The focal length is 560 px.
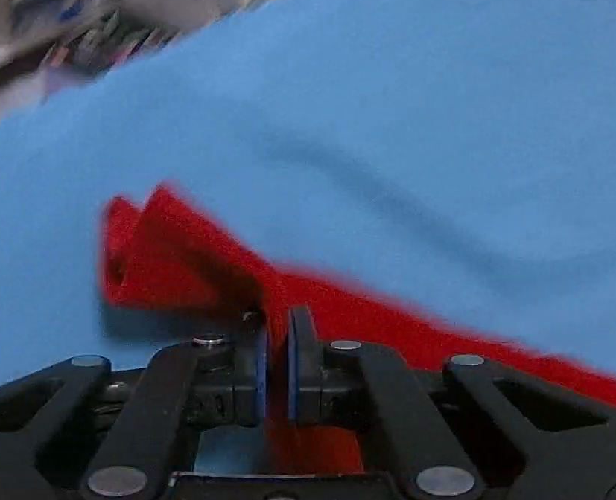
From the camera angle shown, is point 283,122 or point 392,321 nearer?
point 392,321

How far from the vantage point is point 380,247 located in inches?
10.14

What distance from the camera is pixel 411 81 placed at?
1.131ft

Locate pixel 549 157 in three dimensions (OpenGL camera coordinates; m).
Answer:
(0.164, 0.060, -0.348)

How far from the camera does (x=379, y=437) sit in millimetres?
82

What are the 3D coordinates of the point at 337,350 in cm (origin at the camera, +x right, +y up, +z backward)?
(0.6, -2.1, -11.3)

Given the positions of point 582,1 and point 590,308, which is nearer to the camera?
point 590,308

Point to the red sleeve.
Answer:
(176,260)

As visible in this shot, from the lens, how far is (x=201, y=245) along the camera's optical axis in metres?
0.162

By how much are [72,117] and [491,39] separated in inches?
13.18

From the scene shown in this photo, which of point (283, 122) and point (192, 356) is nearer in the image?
point (192, 356)

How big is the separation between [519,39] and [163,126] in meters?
0.333

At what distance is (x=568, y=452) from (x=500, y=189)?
0.857 feet

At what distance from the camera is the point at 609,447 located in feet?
0.218

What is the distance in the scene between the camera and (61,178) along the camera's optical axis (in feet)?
0.812

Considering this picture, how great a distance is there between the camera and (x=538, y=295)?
0.881ft

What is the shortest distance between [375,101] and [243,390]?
0.252 m

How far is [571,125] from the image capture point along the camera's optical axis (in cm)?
38.4
